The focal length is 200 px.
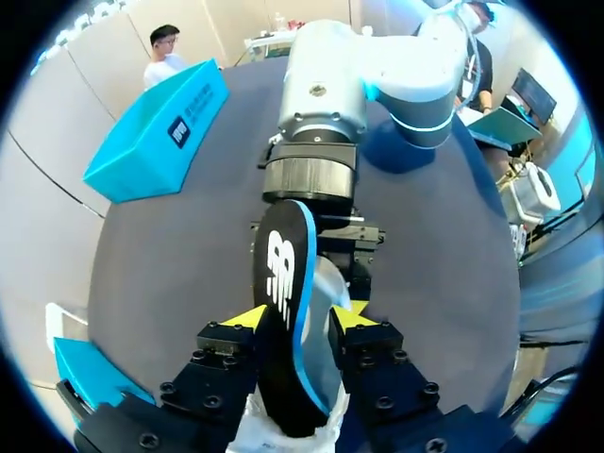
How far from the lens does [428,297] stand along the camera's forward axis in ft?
0.692

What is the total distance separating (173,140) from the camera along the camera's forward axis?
0.296 metres

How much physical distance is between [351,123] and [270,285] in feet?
0.506

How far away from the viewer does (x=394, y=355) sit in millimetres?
65

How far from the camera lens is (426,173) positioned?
0.920 feet

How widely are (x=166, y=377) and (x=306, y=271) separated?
33.7 cm

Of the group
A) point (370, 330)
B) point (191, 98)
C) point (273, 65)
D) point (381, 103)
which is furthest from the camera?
point (273, 65)

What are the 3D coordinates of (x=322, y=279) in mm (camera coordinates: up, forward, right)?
(-33, 134, 15)

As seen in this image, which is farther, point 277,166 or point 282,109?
point 282,109

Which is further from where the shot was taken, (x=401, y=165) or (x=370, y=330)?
(x=401, y=165)

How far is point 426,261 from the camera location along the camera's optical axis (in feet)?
0.752

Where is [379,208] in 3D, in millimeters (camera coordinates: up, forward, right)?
(33, 268, 113)

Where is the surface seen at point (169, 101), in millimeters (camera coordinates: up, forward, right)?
(245, 256, -248)

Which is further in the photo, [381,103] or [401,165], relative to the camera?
[401,165]

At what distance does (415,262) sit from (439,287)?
50 millimetres

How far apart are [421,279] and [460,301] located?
75mm

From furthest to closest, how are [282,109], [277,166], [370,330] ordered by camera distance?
1. [282,109]
2. [277,166]
3. [370,330]

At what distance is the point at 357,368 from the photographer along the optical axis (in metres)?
0.062

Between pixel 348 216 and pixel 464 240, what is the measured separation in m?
0.218

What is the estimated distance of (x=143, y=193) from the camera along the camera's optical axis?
33.5 centimetres

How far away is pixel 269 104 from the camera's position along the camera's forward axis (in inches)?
16.07

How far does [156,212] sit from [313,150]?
0.364 metres

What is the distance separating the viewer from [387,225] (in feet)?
0.844
